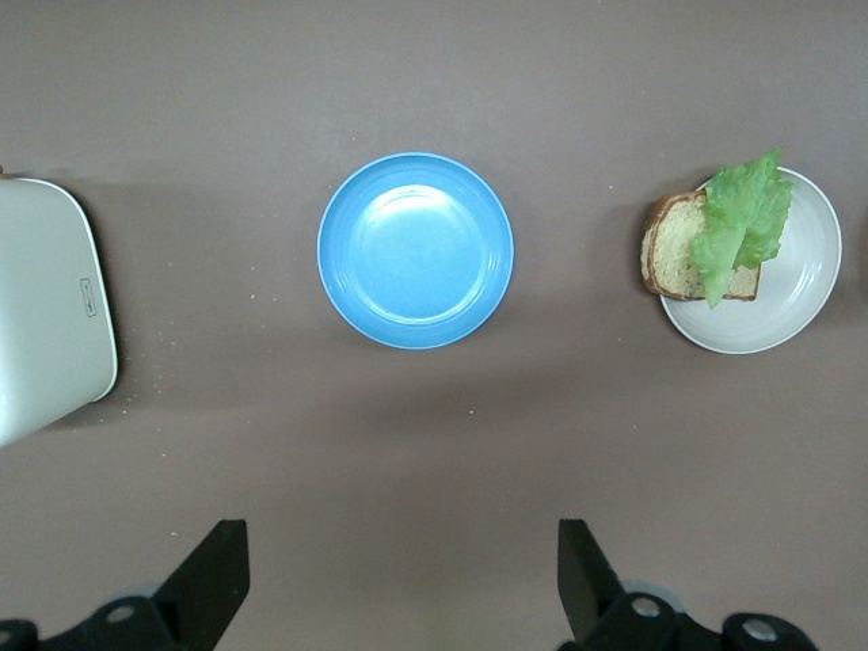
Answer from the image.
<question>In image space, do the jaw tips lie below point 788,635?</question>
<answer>No.</answer>
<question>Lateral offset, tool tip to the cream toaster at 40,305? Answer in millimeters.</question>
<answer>For the cream toaster at 40,305: 332 mm left.</answer>
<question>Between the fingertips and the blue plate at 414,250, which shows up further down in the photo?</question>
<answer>In the photo, the fingertips appear further down.</answer>
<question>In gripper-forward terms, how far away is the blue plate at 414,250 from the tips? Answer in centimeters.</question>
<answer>Approx. 40 cm.</answer>
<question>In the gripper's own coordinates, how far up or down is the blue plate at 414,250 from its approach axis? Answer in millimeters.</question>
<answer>Shift 113 mm up.</answer>
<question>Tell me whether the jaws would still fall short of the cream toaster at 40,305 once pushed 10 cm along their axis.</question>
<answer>Yes</answer>
